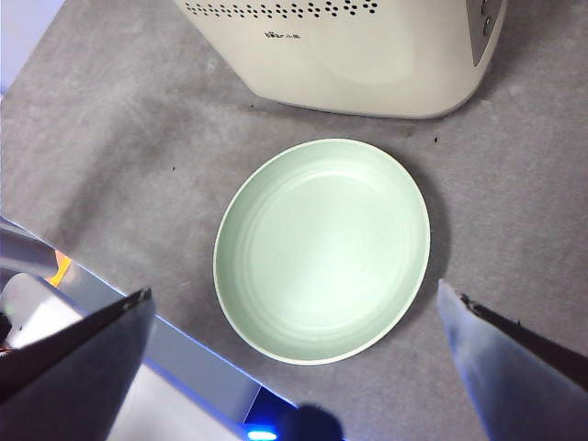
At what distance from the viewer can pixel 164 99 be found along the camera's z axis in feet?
1.820

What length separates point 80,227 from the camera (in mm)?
536

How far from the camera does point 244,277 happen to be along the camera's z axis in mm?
393

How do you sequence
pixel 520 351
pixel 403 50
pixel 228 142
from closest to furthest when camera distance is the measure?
pixel 520 351, pixel 403 50, pixel 228 142

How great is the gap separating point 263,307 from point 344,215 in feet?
0.367

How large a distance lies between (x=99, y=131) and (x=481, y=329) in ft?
1.993

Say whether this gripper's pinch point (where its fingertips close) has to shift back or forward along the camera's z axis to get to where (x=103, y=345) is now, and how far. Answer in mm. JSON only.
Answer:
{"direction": "back", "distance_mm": 35}

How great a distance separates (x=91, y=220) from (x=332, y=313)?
1.158ft

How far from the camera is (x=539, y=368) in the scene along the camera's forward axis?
0.290 feet

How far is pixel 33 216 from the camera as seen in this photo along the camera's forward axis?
1.929 ft

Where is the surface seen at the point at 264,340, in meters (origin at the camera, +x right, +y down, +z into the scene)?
(-0.032, 0.104, 0.355)

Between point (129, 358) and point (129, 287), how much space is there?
1.256 feet

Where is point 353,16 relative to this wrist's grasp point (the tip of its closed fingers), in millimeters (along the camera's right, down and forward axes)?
(34, -158, 137)

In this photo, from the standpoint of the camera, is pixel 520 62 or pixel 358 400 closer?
pixel 358 400

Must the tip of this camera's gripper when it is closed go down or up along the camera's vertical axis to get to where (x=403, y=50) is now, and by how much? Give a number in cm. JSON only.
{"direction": "up", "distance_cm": 14.3}

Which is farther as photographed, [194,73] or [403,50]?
[194,73]

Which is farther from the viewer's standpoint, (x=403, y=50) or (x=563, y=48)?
(x=563, y=48)

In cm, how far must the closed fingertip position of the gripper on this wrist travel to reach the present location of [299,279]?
24.2

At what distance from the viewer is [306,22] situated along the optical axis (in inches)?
11.52

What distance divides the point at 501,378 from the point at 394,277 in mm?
239

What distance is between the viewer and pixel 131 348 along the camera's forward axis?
4.42 inches

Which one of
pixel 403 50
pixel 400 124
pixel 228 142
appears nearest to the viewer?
pixel 403 50

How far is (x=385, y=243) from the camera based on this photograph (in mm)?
353

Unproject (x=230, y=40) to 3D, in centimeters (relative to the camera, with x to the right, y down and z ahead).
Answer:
(-6.2, -15.4, 35.9)

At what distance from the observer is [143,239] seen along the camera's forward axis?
1.574 ft

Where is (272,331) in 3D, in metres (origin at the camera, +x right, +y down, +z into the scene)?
(-0.025, 0.098, 0.362)

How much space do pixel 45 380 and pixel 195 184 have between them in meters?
0.409
